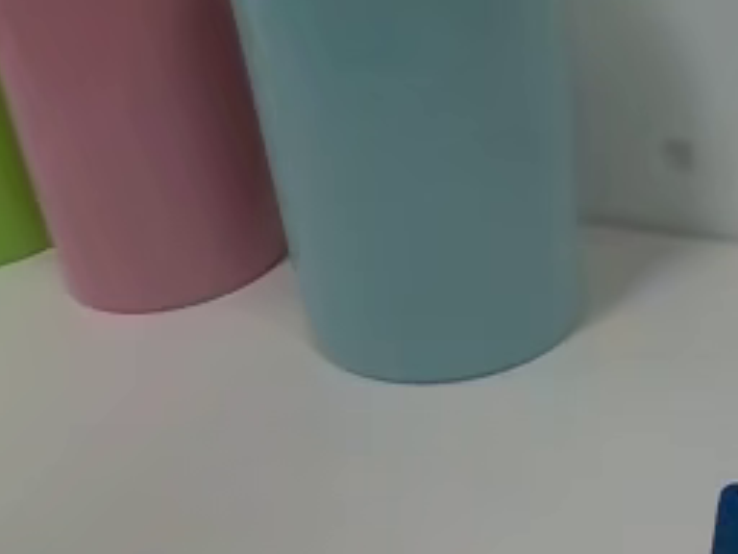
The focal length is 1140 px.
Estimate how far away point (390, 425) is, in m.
0.525
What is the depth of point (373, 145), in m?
0.500
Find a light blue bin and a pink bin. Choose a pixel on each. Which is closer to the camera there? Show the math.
Light blue bin: at (407, 76), depth ≈ 48.3 cm
Pink bin: at (119, 64), depth ≈ 60.4 cm
Compare the depths: 48.3 < 60.4
Answer: light blue bin
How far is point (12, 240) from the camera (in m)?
0.761
